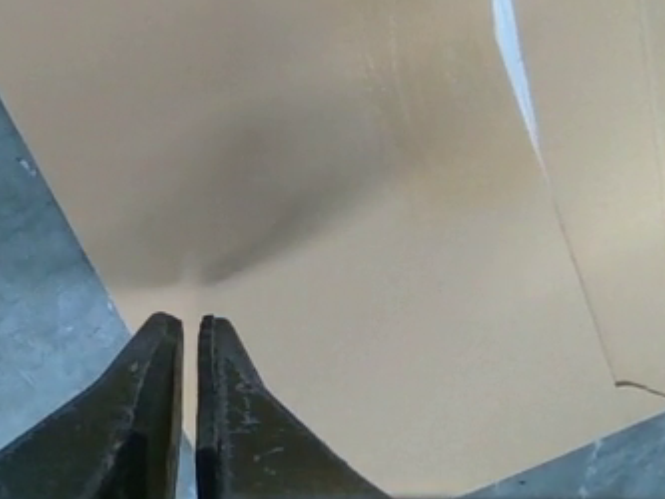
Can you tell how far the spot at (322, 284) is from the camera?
Around 6.8 inches.
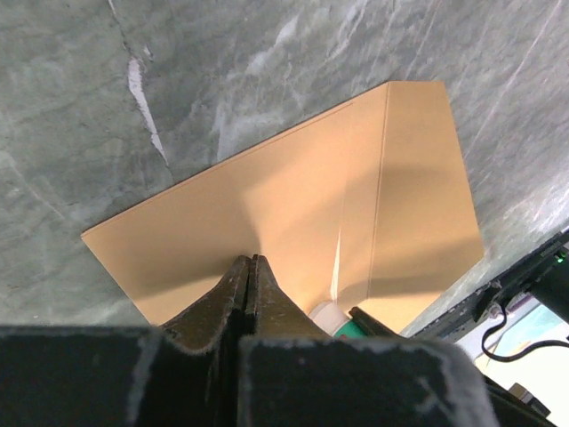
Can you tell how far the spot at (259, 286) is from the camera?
Around 4.1 inches.
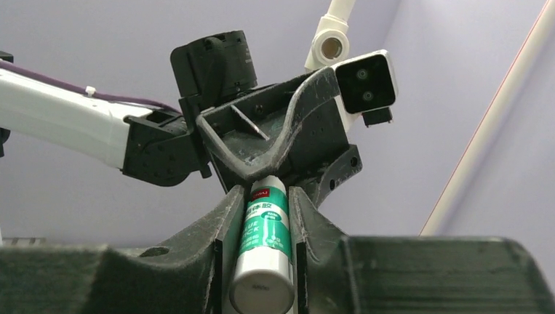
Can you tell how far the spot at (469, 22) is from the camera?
Around 26.8 inches.
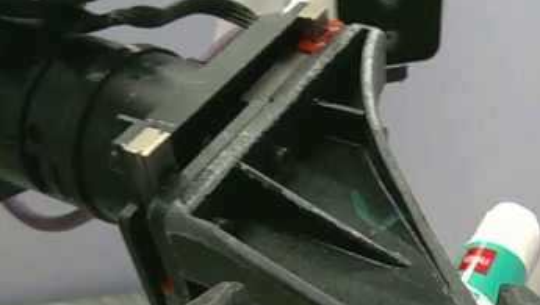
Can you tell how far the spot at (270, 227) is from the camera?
Around 6.8 inches.
